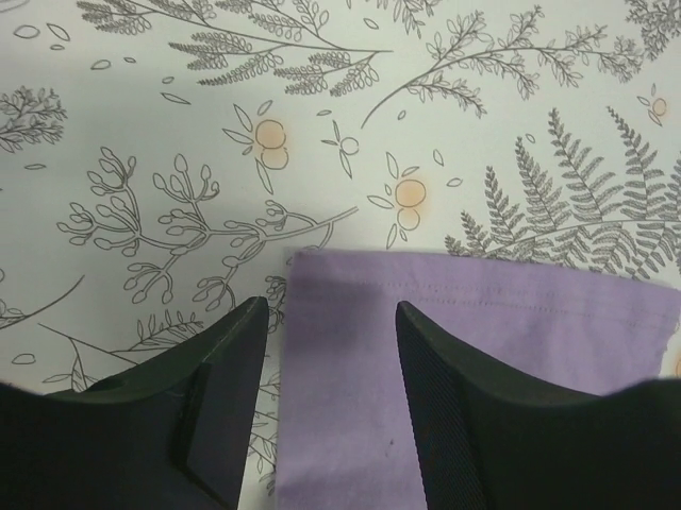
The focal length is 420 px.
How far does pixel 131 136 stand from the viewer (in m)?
0.14

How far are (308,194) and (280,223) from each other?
0.58 inches

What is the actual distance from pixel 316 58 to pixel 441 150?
5.8 cm

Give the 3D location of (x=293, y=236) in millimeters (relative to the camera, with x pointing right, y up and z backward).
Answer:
(-15, 8, -156)

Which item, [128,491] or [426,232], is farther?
[426,232]

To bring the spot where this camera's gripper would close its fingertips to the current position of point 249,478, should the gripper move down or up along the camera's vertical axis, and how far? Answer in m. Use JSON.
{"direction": "down", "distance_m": 0.071}

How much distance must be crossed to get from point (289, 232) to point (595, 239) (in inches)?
5.49

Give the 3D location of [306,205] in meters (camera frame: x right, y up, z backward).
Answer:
(-0.009, 0.020, -0.155)

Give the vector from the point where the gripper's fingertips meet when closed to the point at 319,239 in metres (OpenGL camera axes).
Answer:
(-0.003, 0.025, -0.009)

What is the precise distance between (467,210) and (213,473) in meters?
0.13

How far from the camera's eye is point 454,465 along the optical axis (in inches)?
2.99

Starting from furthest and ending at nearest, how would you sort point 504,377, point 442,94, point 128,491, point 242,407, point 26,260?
1. point 442,94
2. point 26,260
3. point 242,407
4. point 504,377
5. point 128,491

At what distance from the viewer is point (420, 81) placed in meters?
0.16

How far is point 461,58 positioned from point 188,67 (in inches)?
3.96

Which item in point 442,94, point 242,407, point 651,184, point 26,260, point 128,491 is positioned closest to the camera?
point 128,491

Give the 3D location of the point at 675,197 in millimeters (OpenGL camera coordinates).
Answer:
(162, 29, -195)

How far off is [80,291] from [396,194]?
0.390 feet

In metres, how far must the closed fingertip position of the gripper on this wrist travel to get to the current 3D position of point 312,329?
0.02

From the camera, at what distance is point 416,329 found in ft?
0.37

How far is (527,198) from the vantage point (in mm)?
177

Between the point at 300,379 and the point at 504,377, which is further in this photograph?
the point at 300,379

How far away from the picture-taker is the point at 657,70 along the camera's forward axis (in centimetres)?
18.1

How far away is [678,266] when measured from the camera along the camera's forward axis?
20.3 centimetres

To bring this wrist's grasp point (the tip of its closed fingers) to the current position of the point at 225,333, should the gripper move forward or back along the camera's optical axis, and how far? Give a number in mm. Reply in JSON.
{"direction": "back", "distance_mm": 41}

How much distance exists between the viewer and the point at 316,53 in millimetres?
147

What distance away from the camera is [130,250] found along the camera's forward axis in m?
0.14

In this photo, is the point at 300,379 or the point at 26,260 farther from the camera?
the point at 300,379
